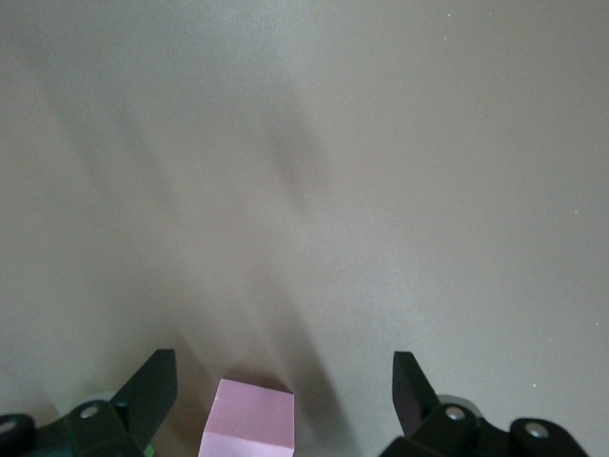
The pale pink block at pixel [249, 424] is how far from the camera? Use centimetres.
25.9 cm or so.
I want to know how far pixel [492, 351] is from the camera. Use centimetres.
30.4 cm from the camera.
Pixel [41, 320] — depth? Use centimetres.
Roughly 28.3 cm from the viewpoint.
Distance between the pale pink block at pixel [249, 424] and pixel [73, 162] please
Use centimetres.
It comes to 22.3 cm.
What is the distance between the camera and pixel [400, 142]? Use centimetres.
I'd estimate 26.5 cm.
